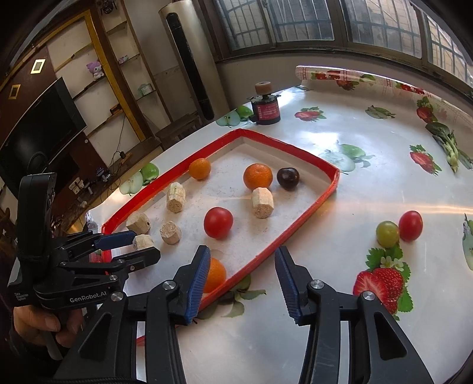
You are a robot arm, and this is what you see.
1. Which is closer to where the photo was taken from, the orange at (258, 175) or the green fruit at (386, 229)?
green fruit
2. Any idea how wide the red tomato at (219, 219) is in cm? Just the number.
3.0
3. Range to the red tomato at (219, 219) in cm? Just the number.
18.8
4. Estimate the distance that separates the green fruit at (386, 229) and the red label at (268, 111). [cm] Just the number.
31.2
5. depth from camera for the red label at (268, 111)
[cm] Just the number.
34.1
